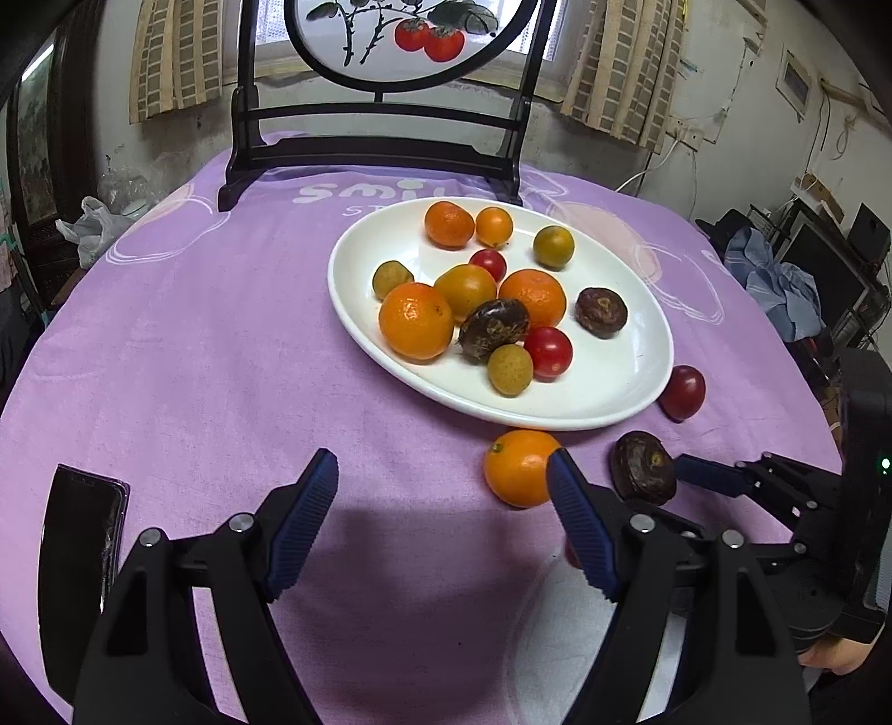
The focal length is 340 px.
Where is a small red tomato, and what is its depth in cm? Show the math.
Pixel: (549, 348)
Endpoints: (540, 327), (558, 375)
Apparent size = √((558 - 540)² + (375 - 327)²) = 51 px
True size ≈ 3.0 cm
Depth = focal length × true size / apparent size = 340 × 3.0 / 51 = 20.0 cm
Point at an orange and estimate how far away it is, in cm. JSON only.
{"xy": [515, 462], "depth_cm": 14.1}
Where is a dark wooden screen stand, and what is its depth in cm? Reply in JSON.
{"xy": [453, 157], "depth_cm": 36.8}
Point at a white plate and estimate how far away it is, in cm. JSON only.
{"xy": [617, 376], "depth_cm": 21.6}
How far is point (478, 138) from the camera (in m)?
0.86
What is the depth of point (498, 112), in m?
0.80
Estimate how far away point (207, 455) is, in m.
0.14
